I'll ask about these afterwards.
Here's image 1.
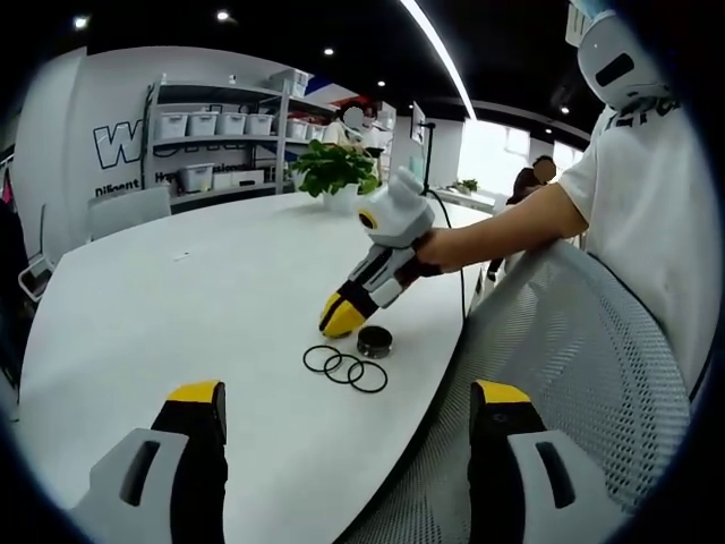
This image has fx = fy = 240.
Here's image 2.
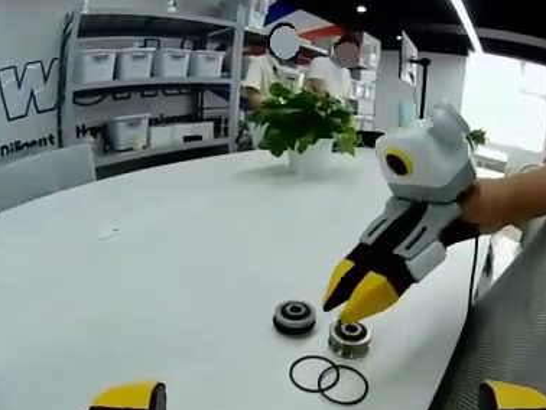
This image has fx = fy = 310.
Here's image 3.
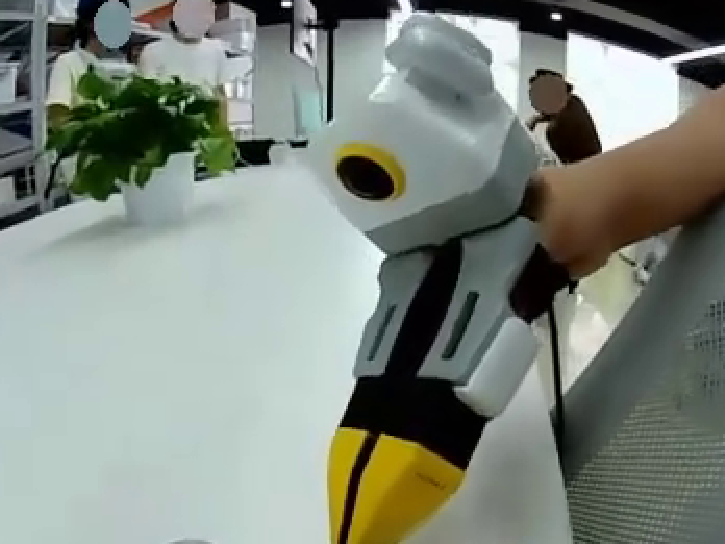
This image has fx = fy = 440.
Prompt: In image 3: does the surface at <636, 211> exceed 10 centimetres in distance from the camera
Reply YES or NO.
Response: YES

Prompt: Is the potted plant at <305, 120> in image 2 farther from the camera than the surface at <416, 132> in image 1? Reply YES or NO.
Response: NO

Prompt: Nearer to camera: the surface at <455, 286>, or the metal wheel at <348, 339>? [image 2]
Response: metal wheel at <348, 339>

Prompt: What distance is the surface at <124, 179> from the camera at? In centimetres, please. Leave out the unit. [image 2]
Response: 104.5

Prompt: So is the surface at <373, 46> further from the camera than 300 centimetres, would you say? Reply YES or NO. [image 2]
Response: YES

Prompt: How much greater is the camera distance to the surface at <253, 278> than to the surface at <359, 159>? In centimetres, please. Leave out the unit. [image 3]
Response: 31.3

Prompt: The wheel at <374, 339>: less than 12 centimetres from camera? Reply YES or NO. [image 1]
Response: NO

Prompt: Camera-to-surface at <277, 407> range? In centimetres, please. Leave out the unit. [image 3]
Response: 25.6

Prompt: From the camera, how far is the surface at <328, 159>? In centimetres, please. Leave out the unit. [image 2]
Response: 101.3

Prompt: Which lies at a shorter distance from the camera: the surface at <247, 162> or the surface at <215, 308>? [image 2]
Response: surface at <215, 308>

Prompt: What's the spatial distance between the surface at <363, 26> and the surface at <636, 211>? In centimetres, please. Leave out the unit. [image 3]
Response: 598.8

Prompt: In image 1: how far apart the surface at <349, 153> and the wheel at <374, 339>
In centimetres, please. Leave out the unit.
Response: 83.5

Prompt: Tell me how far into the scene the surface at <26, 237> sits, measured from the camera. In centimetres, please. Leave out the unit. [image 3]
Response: 79.6

